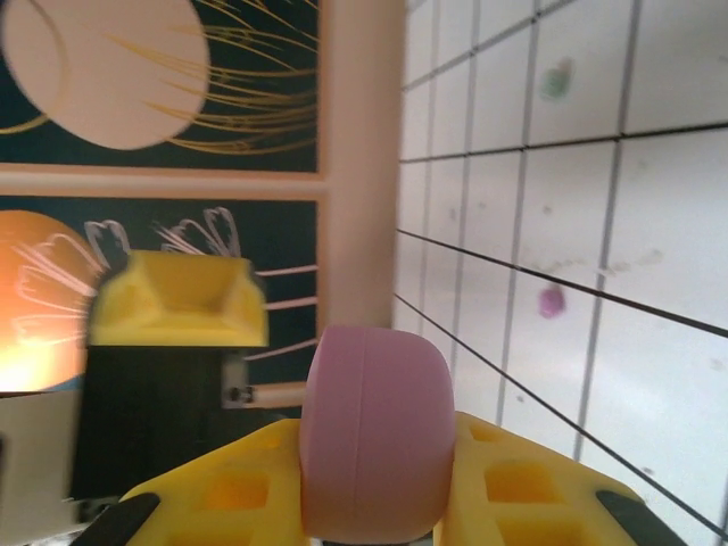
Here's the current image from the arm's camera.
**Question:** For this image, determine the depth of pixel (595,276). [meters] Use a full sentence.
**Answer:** Pixel (595,276) appears at a camera distance of 0.301 m.

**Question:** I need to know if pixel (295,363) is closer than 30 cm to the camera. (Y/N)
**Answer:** N

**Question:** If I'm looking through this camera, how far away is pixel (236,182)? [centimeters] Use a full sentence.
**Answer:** The camera is separated from pixel (236,182) by 68.5 cm.

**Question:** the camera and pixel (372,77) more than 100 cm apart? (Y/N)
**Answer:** N

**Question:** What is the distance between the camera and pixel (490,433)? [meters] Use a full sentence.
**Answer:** In camera coordinates, pixel (490,433) has a depth of 0.080 m.

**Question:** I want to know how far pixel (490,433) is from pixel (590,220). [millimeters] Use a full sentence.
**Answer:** From pixel (490,433) to pixel (590,220) it is 267 mm.

